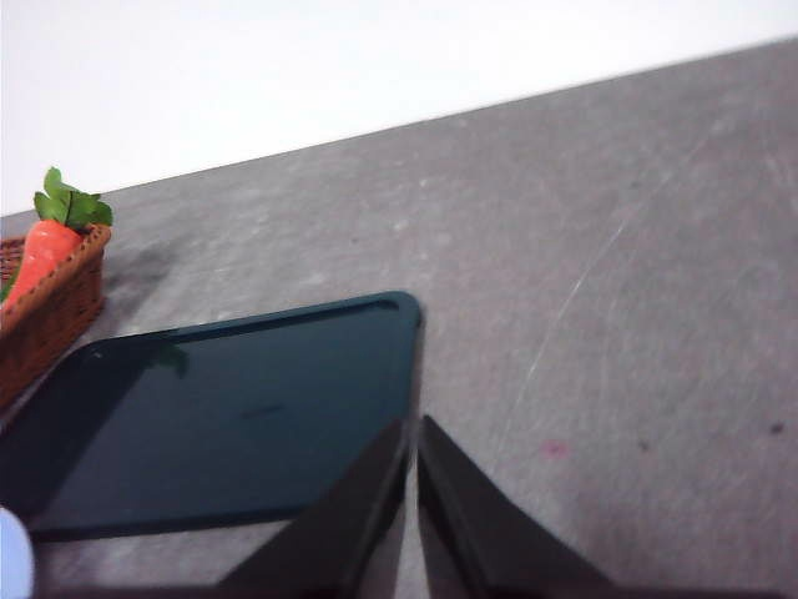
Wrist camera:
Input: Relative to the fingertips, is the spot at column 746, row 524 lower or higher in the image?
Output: lower
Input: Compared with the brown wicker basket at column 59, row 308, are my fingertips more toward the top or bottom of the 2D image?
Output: bottom
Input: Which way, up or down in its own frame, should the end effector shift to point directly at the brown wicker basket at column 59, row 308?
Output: down
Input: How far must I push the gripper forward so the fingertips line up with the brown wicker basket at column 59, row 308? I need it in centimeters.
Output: 28.5 cm
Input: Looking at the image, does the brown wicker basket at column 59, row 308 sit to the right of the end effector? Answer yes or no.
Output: no
